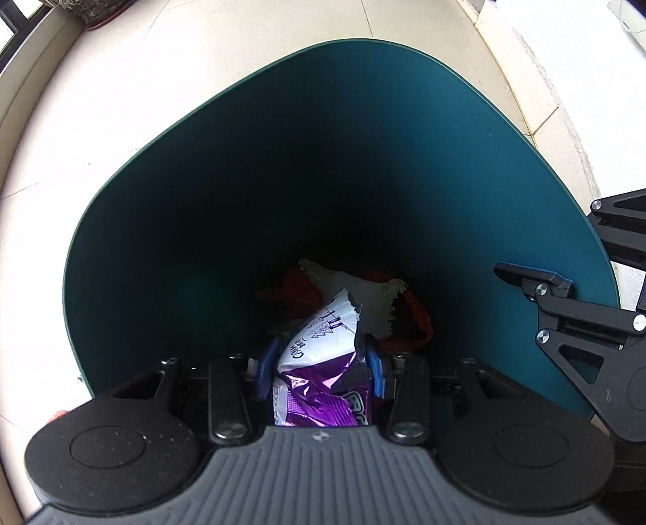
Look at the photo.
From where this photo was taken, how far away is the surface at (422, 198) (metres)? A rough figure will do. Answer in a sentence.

Looking through the camera, the surface at (422, 198) is about 0.22 m away.

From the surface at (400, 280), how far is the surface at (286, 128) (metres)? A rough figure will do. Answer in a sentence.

The direct distance between the surface at (400, 280) and the surface at (286, 128) works out to 0.23 m.

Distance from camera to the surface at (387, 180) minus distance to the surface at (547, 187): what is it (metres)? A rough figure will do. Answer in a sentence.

Seen from the camera, the surface at (387, 180) lies further off than the surface at (547, 187) by about 0.12 m.

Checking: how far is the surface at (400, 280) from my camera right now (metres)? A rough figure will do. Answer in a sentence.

The z-distance from the camera to the surface at (400, 280) is 0.34 m.

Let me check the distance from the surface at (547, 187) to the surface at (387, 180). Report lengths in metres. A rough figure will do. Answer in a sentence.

The surface at (387, 180) lies at a distance from the surface at (547, 187) of about 0.14 m.

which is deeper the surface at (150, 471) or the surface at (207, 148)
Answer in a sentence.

Comparing the surface at (207, 148) and the surface at (150, 471), the more distant object is the surface at (207, 148).

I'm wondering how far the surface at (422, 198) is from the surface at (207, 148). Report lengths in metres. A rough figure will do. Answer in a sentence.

The surface at (422, 198) lies at a distance from the surface at (207, 148) of about 0.16 m.

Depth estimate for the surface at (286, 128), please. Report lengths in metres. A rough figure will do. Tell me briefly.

The surface at (286, 128) sits 0.16 m from the camera.

